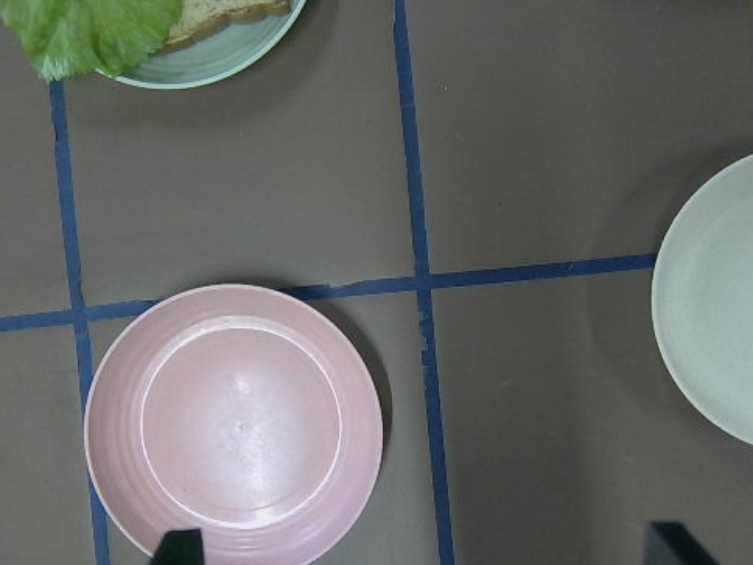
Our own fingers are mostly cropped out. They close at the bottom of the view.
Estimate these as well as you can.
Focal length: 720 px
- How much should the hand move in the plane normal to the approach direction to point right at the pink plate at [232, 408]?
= 10.7 centimeters left, 6.9 centimeters down
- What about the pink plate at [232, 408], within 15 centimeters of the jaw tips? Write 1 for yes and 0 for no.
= 0
